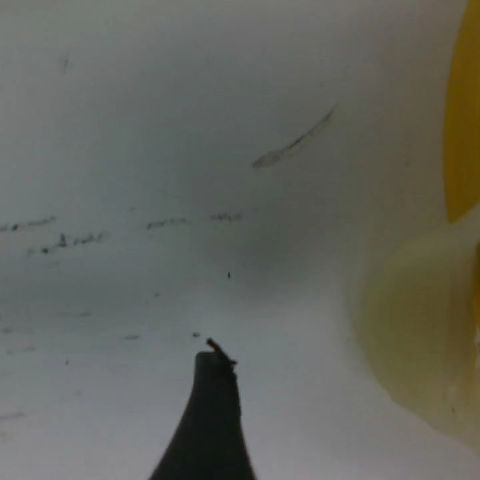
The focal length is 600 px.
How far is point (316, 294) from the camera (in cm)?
16.0
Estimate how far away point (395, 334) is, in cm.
16.0
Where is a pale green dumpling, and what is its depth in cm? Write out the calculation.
Position in the image: (417, 322)
Opposite edges: (358, 330), (475, 330)
Size in pixels = 475 - 358 = 117 px
True size: about 2.9 cm
Depth = focal length * true size / size in pixels = 600 * 2.9 / 117 = 14.9 cm
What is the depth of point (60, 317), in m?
0.151
